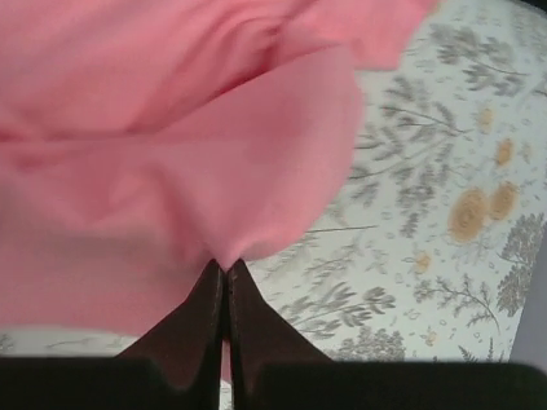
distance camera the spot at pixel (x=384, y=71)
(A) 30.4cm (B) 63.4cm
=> A
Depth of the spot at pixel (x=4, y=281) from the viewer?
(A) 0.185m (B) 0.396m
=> A
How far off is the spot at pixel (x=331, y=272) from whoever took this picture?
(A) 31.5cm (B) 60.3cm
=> A
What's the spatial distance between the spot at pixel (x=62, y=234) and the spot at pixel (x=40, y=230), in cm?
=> 0.8cm
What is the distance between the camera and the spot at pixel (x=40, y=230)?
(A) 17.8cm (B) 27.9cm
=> A
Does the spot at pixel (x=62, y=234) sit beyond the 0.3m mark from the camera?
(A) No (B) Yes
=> A
